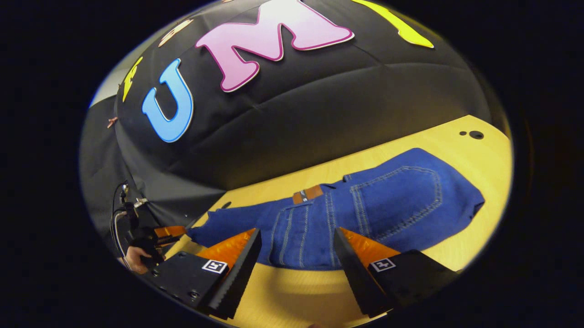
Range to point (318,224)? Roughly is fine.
roughly 19 cm
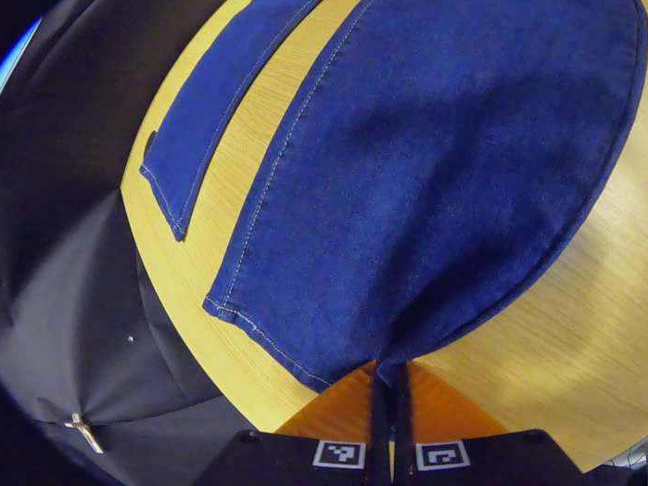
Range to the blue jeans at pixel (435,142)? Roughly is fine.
roughly 12 cm
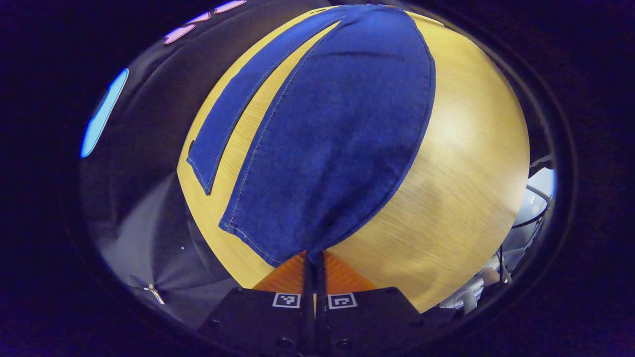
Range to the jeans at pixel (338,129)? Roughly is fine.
roughly 14 cm
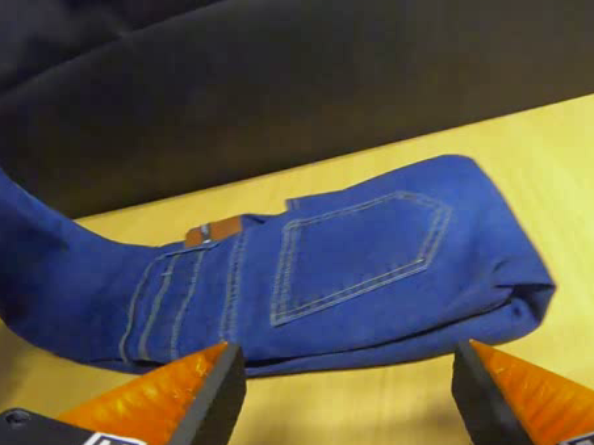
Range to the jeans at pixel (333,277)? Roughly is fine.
roughly 27 cm
